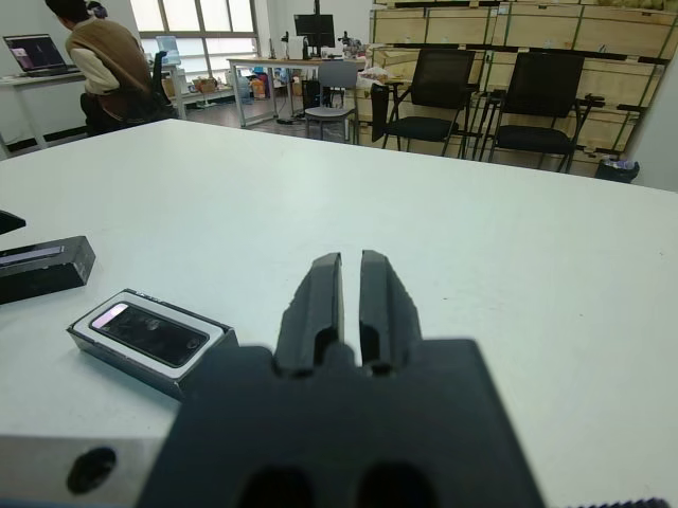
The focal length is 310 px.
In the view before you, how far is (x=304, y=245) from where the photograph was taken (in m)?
0.35

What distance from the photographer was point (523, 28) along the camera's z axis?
2.16m

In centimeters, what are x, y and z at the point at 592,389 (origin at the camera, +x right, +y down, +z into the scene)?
(15.8, 7.7, 20.3)

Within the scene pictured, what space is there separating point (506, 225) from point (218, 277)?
0.35 m

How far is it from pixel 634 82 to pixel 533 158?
0.73 metres

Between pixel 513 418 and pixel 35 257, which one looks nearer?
pixel 513 418

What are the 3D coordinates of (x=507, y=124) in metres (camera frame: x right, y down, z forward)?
(1.184, -1.103, 2.345)

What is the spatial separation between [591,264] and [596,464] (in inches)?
9.18

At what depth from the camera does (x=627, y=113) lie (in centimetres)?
208.5

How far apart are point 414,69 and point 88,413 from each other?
2.99 meters

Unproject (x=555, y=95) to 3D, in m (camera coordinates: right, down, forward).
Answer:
(1.381, -1.181, 2.086)

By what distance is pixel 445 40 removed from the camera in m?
2.53

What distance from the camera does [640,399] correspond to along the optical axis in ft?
0.64

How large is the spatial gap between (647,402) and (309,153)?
64.1 cm

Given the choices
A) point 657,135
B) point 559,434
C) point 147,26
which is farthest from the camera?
point 147,26

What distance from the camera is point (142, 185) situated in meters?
0.51

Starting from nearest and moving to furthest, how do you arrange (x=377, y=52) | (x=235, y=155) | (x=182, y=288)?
(x=182, y=288)
(x=235, y=155)
(x=377, y=52)

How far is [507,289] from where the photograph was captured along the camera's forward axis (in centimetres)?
29.1

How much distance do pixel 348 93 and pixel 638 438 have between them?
3108 mm

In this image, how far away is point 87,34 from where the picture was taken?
159.3cm

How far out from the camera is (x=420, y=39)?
8.650 ft

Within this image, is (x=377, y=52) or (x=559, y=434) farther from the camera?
(x=377, y=52)

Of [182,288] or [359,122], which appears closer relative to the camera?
[182,288]
